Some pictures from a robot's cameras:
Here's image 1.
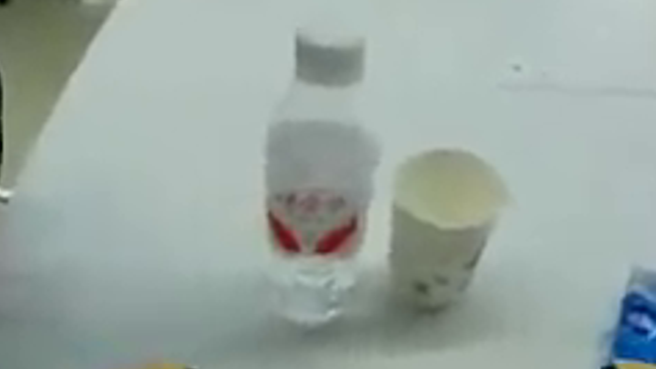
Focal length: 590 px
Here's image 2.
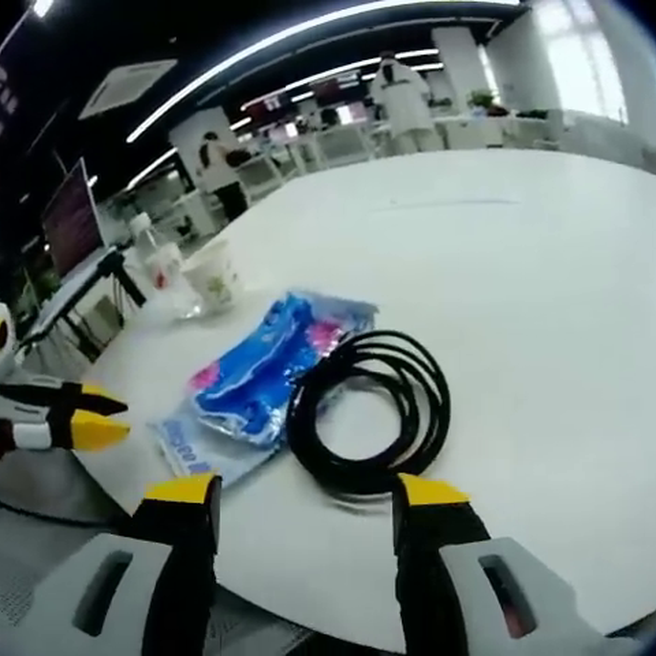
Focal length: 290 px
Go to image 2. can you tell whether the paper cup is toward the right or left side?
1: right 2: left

2

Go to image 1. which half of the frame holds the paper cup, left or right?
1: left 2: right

2

